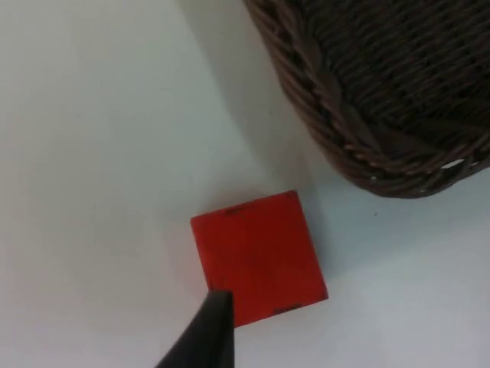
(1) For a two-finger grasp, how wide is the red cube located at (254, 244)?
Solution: 0.047 m.
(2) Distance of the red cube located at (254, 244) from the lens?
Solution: 0.202 m.
